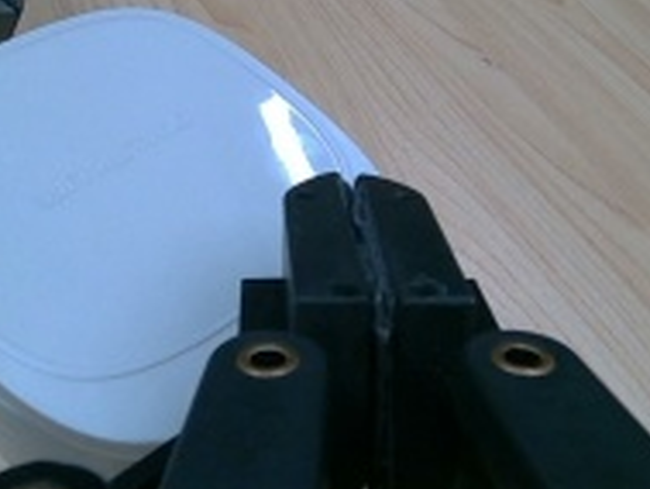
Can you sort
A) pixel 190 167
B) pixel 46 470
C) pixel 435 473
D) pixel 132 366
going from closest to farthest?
pixel 46 470
pixel 435 473
pixel 132 366
pixel 190 167

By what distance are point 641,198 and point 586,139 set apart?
0.112ft

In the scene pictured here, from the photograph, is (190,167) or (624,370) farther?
(624,370)

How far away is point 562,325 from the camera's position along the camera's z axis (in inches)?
9.94

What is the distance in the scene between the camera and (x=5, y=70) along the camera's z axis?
144mm

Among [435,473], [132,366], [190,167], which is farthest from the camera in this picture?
[190,167]

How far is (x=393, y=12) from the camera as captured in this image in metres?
0.358

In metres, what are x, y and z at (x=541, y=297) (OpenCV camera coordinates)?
(0.073, 0.018, 0.259)

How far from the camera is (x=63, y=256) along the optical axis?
11.5cm

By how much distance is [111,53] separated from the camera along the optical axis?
0.505 ft

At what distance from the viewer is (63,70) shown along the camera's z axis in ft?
0.484

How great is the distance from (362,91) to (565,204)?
95 millimetres

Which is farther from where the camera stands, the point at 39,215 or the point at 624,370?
the point at 624,370

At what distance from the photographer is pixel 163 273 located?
0.382 ft

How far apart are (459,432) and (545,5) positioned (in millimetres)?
338

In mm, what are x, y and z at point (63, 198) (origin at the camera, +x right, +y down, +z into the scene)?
(-45, -8, 124)

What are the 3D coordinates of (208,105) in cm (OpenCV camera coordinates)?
(-2.3, -2.8, 14.6)

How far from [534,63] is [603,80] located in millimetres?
31

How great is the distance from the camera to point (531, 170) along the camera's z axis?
0.973 feet

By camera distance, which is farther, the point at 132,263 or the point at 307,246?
the point at 132,263

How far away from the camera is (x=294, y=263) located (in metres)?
0.088

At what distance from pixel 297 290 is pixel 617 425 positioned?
0.034 meters

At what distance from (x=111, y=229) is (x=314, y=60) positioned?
8.86 inches
